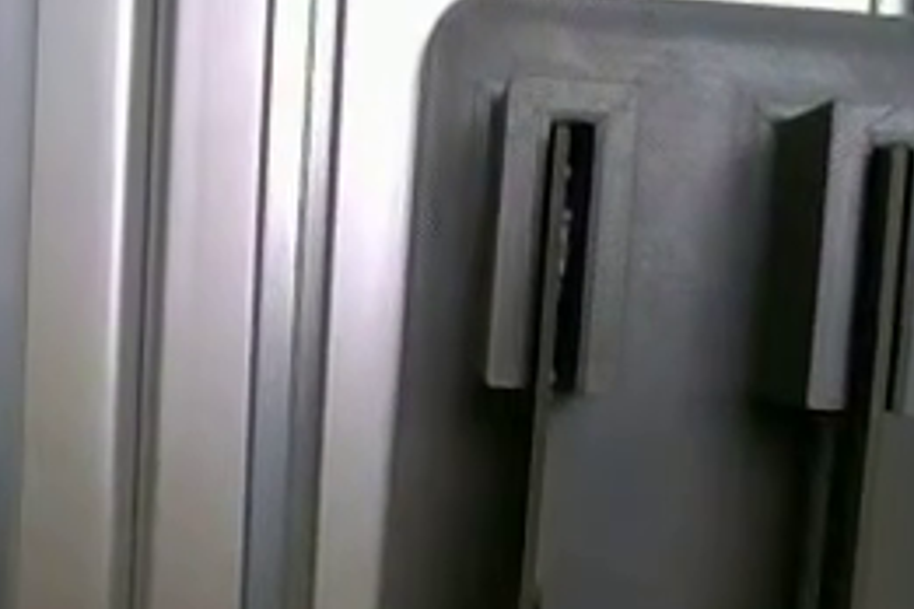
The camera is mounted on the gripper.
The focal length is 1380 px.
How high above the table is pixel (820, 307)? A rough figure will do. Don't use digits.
three centimetres
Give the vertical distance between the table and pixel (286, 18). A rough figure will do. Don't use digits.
zero centimetres
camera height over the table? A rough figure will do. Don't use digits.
eighteen centimetres
